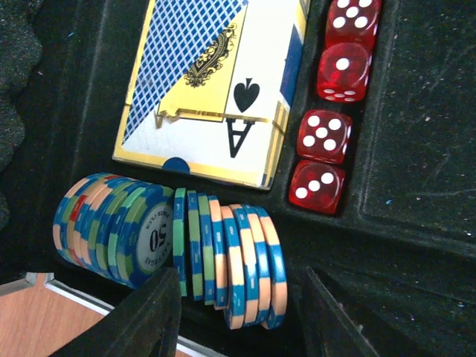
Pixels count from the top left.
Reading the picture as a north-up map, is the dice at (x=344, y=63) further south than the chip at (x=233, y=312)?
Answer: No.
Which of the two gets the smaller horizontal pixel coordinate, the chip at (x=233, y=312) or the dice at (x=344, y=63)?
Answer: The chip.
Which way in the image should the dice at (x=344, y=63) be dragged so it ends up nearer the chip at (x=233, y=312), right or left?
Answer: Left.
